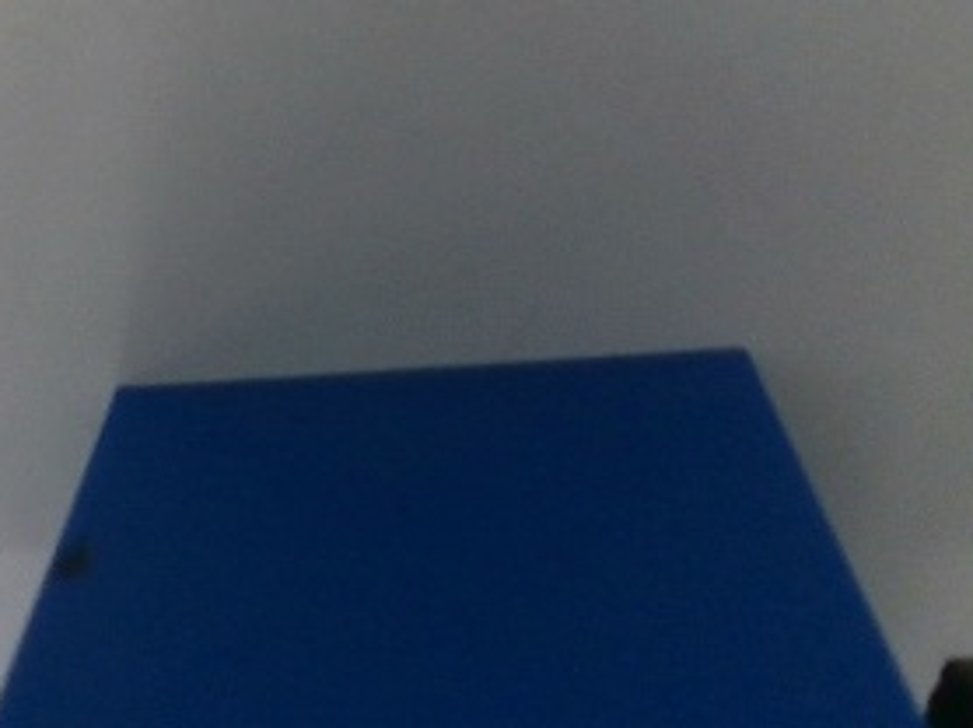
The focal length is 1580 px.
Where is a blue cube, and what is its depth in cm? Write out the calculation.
Location: (456, 715)
Edges: (15, 665), (894, 665)
Size in pixels = 894 − 15 = 879 px
Physical size ≈ 5.1 cm
Depth = focal length × physical size / size in pixels = 1580 × 5.1 / 879 = 9.2 cm
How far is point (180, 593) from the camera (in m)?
0.101
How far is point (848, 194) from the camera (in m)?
0.126
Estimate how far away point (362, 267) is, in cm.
12.9
